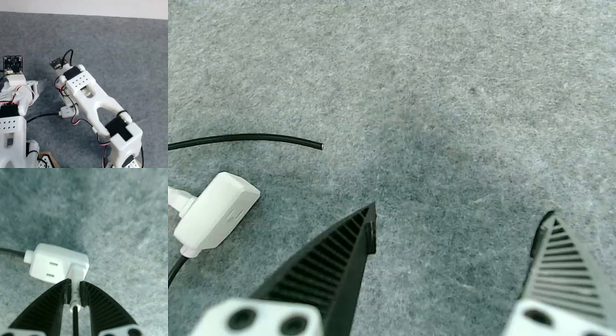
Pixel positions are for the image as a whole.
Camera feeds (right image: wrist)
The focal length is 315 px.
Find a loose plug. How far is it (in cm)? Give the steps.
Location: (216, 209)
Opposite edges: (194, 201), (231, 231)
Size in the image = √((231 - 194)² + (231 - 201)²) = 48 px
Physical size ≈ 3.1 cm
Distance = focal length · physical size / size in the image = 315 · 3.1 / 48 = 20.3 cm
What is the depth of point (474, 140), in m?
0.228
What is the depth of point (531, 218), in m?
0.203
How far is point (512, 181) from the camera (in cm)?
21.4
